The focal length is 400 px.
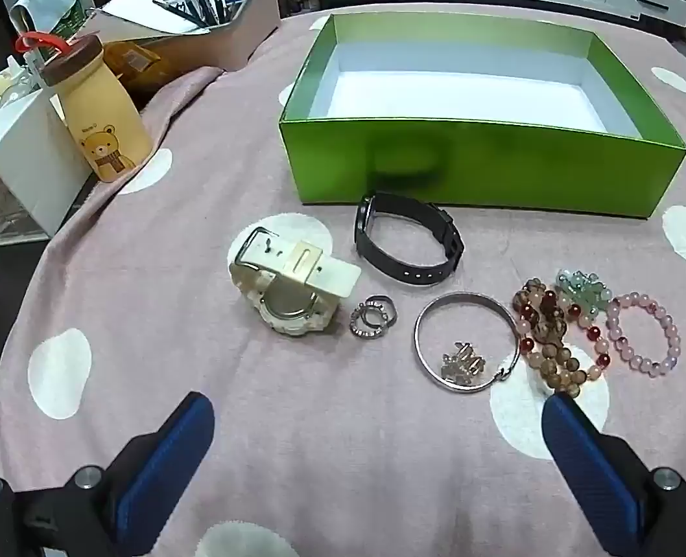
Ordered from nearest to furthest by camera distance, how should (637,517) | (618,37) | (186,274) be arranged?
(637,517) → (186,274) → (618,37)

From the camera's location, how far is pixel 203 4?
0.398 metres

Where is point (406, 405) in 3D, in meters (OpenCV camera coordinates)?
(0.032, 0.066, 0.199)

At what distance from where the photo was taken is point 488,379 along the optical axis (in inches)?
7.88

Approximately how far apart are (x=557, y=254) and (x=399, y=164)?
0.397 feet

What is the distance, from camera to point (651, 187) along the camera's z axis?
216 mm

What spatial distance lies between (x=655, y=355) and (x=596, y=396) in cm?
5.5

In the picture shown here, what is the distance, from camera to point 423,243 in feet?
0.838

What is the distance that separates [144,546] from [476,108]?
383 millimetres

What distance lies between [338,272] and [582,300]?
0.147m

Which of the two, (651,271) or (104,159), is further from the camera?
(104,159)

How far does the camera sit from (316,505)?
17.5 centimetres

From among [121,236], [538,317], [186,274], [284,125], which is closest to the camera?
[538,317]

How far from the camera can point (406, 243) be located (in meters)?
0.257

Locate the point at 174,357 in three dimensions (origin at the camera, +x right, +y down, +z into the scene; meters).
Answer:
(-0.106, 0.049, 0.231)

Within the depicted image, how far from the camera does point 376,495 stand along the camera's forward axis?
0.573 ft

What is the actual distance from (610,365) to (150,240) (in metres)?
0.334

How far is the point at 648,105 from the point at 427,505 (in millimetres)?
322

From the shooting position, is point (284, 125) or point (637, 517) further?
point (284, 125)

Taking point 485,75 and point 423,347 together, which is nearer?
point 423,347

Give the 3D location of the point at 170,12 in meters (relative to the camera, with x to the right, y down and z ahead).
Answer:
(-0.202, -0.298, 0.346)

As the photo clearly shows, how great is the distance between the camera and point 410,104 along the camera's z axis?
34.3 cm

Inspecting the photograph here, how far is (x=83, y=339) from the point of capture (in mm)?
246
